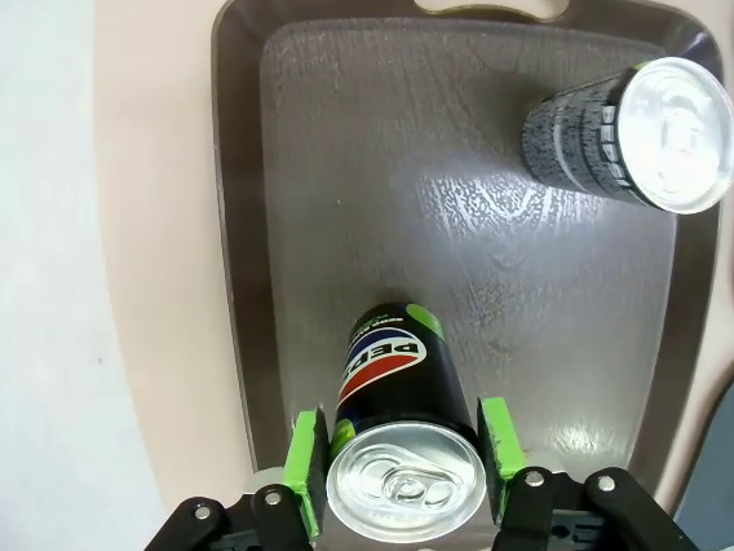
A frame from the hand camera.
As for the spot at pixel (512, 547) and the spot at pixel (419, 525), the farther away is the spot at pixel (419, 525).
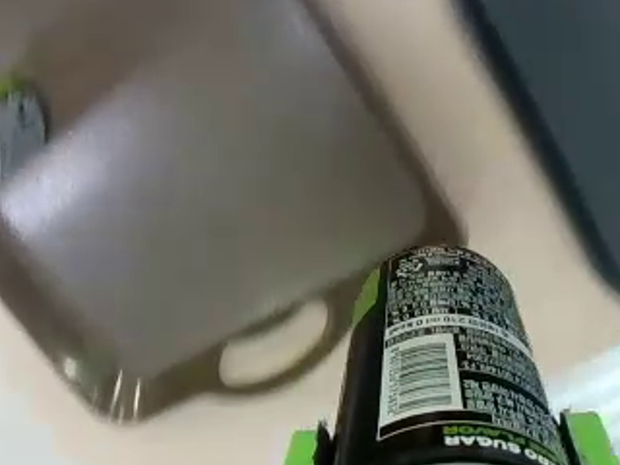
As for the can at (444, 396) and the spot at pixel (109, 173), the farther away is the spot at pixel (109, 173).
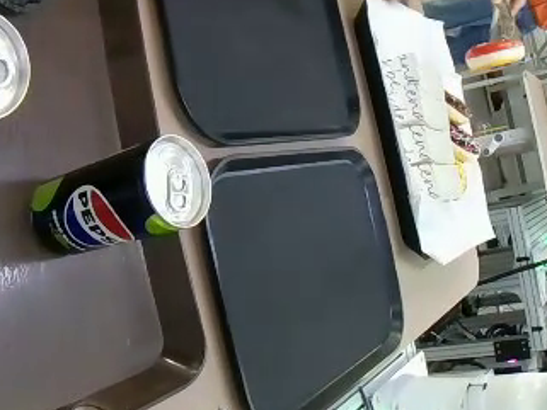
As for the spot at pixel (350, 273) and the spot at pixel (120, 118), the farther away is the spot at pixel (350, 273).
